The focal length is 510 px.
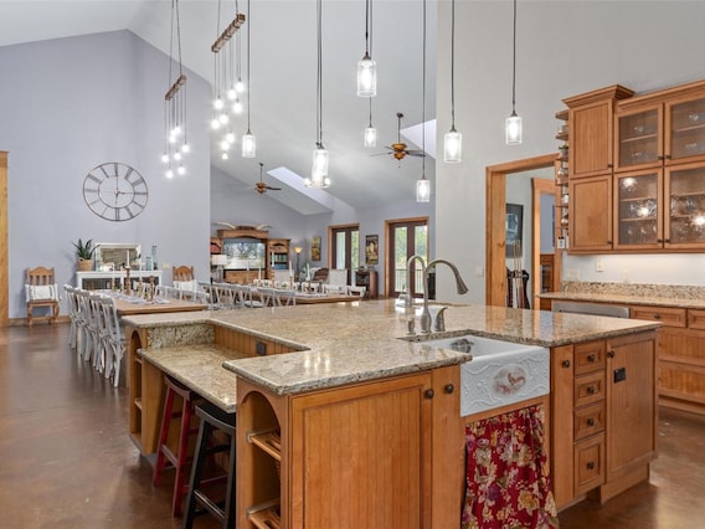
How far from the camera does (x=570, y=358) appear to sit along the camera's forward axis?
2.31 metres

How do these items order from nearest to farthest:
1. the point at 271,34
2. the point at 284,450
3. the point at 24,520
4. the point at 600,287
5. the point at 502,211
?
the point at 284,450, the point at 24,520, the point at 600,287, the point at 502,211, the point at 271,34

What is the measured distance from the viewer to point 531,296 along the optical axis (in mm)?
7092

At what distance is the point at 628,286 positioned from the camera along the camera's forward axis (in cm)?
474

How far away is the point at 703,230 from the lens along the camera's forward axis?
13.1 ft

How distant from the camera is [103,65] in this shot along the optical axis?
31.3 feet

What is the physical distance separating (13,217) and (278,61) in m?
5.29

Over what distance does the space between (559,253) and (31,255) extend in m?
8.57

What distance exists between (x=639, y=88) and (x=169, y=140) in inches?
337

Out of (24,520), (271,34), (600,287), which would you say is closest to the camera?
(24,520)

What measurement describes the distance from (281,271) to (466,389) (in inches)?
560

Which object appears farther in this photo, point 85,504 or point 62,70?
point 62,70

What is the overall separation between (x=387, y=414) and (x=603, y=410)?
1.36 metres

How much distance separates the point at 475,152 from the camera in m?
5.91

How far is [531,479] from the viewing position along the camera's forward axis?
6.89 feet

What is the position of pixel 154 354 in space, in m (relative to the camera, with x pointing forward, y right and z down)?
(2.84, -1.09, 0.50)

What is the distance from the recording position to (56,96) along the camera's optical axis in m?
9.14

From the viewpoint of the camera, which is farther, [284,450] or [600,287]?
[600,287]

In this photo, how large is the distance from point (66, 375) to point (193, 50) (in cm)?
677

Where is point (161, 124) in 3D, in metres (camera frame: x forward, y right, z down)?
(10.21, -3.79, -2.78)

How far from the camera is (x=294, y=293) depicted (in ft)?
21.3

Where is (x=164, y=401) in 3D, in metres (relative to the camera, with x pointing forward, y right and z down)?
(2.98, -1.09, 0.80)
